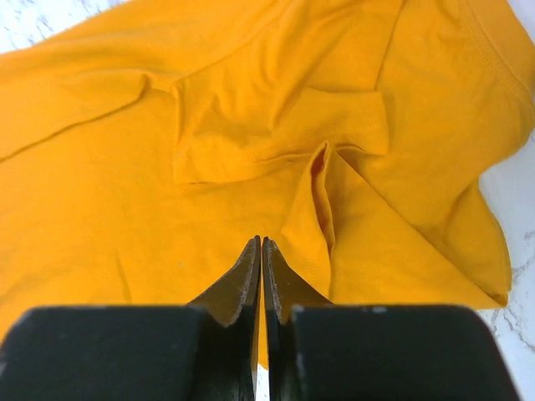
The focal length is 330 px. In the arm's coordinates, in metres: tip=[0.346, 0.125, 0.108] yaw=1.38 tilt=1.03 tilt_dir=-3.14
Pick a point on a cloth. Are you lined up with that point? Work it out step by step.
Cloth: pixel (175, 129)
Where the gripper would land if it went straight down: (301, 245)
Gap right in the image ≈ -0.099 m
Gap up in the image ≈ 0.094 m
Image right, in the arm's axes = (cos(yaw), sin(yaw)) = (cos(1.38), sin(1.38)) = (0.190, 0.982)
Image up, in the arm's axes = (-sin(yaw), cos(yaw)) = (-0.982, 0.190)
Move = gap right × image right + gap up × image up = -0.099 × (0.190, 0.982) + 0.094 × (-0.982, 0.190) = (-0.111, -0.079) m
Target = tip + move = (0.346, 0.125) + (-0.111, -0.079) = (0.235, 0.046) m
Distance to move = √((-0.111)² + (-0.079)²) = 0.136 m
Lined up (within 0.02 m)? 0.136 ≥ 0.02, so no
